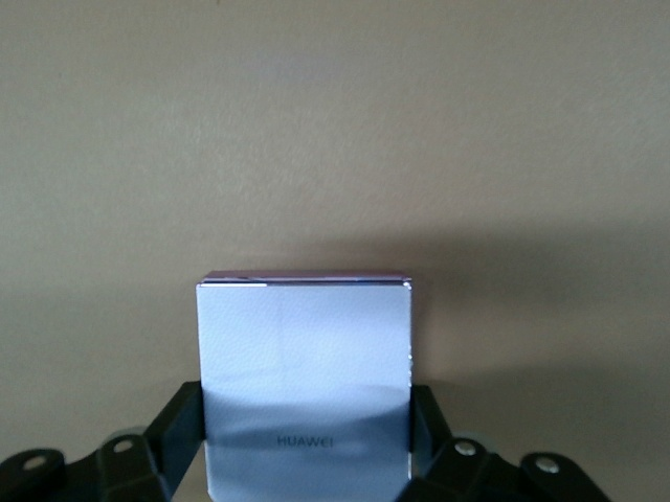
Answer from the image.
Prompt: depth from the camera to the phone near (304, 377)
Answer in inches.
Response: Roughly 5.5 in

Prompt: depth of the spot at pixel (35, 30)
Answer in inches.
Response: Roughly 6.0 in

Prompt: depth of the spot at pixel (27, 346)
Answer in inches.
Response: Roughly 6.5 in

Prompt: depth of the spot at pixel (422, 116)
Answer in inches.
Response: Roughly 5.7 in

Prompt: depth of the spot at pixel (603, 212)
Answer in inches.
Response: Roughly 5.6 in

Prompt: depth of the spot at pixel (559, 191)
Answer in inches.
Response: Roughly 5.6 in

